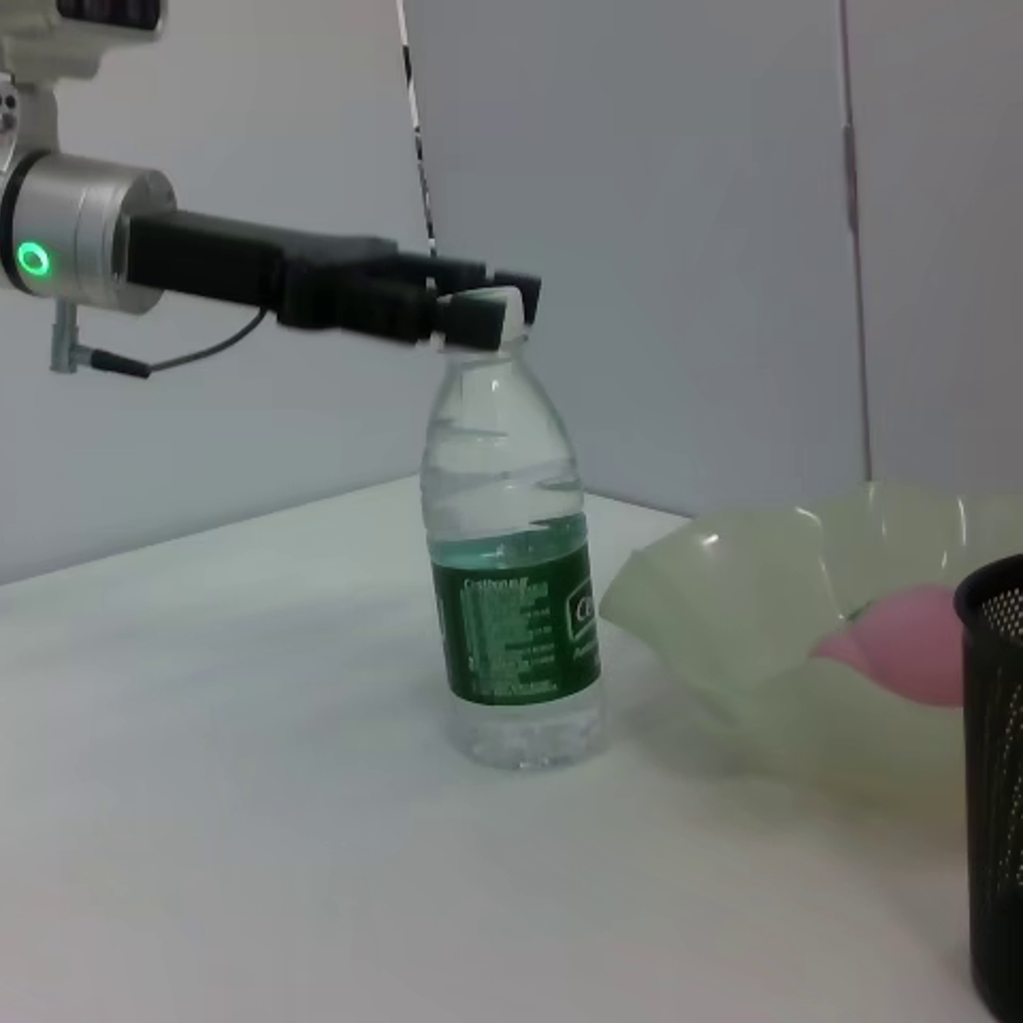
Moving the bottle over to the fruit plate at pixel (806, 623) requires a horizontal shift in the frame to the right.
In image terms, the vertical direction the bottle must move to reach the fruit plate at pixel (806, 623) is down.
